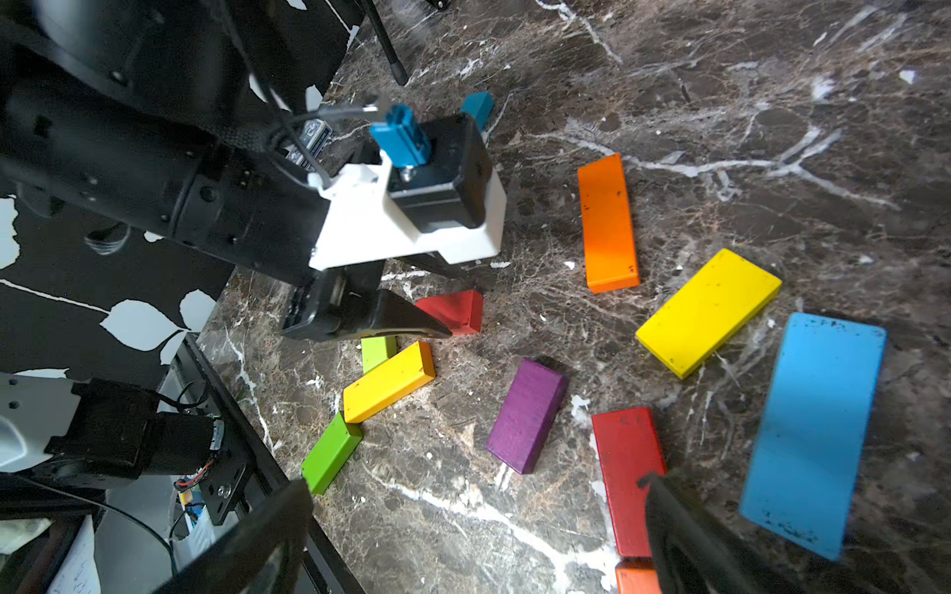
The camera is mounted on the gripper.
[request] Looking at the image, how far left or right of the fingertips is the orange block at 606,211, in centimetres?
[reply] In the left-right direction, the orange block at 606,211 is displaced from the claw by 8.6 centimetres to the right.
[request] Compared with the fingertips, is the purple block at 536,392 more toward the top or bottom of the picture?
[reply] The purple block at 536,392 is nearer the top of the picture than the fingertips.
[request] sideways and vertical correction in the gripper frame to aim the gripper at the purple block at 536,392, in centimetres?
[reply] The sideways and vertical offset from the gripper's axis to the purple block at 536,392 is 3.8 centimetres to the right and 4.7 centimetres down.
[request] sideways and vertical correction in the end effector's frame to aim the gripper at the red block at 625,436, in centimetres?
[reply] Aligning the claw with the red block at 625,436 in the tool frame takes 7.7 centimetres to the right and 4.3 centimetres down.
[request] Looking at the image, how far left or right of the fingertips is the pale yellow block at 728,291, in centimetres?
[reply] In the left-right direction, the pale yellow block at 728,291 is displaced from the claw by 12.6 centimetres to the right.
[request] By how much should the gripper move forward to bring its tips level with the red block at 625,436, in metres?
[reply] The gripper's remaining advance to be level with the red block at 625,436 is 0.061 metres.
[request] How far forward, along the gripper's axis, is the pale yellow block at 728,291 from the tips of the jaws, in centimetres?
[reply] The axial distance from the jaws to the pale yellow block at 728,291 is 8.9 centimetres.
